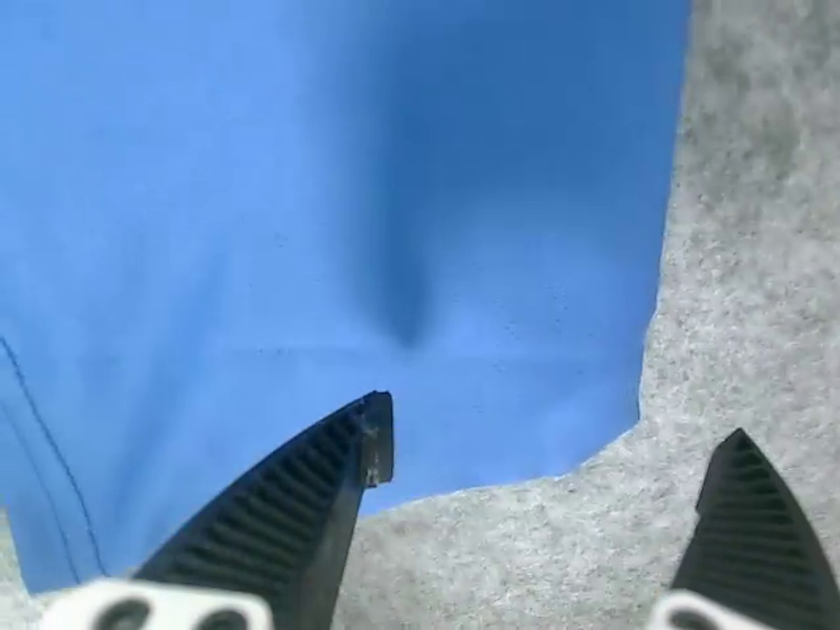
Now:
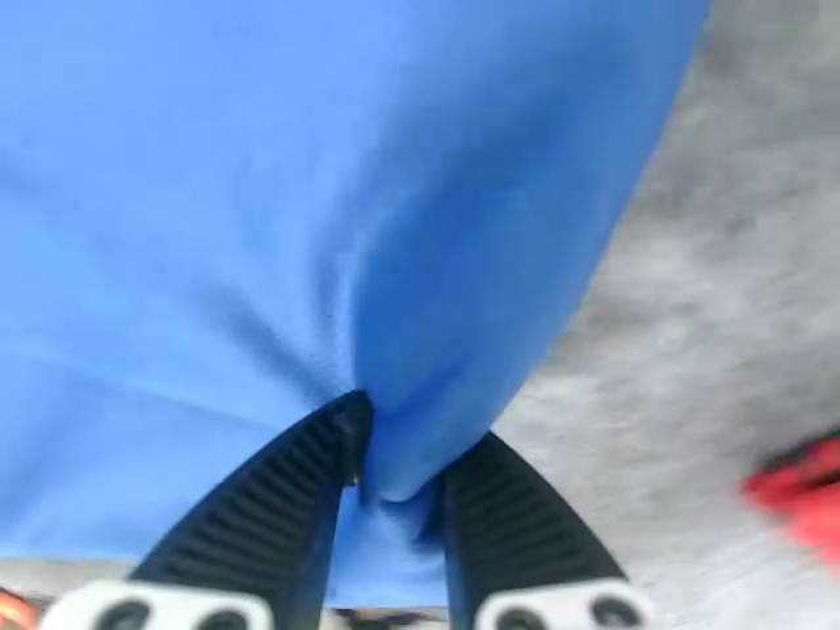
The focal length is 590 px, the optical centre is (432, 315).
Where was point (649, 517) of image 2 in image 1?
out of view
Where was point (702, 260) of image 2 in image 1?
out of view
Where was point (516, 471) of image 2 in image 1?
on the gripper
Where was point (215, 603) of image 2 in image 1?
on the gripper
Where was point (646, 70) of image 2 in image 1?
out of view
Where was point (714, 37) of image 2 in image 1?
out of view
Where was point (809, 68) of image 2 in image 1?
out of view
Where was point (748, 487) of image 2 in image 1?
out of view
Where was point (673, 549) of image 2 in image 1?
out of view
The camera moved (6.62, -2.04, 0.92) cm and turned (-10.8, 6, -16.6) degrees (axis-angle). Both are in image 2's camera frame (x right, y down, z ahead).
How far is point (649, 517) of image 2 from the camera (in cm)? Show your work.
Same point in image 1: out of view, so can't triangulate
Depth by eye ≈ 20.5 cm
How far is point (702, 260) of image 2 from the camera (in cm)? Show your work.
Same point in image 1: out of view, so can't triangulate
Depth by eye ≈ 13.5 cm
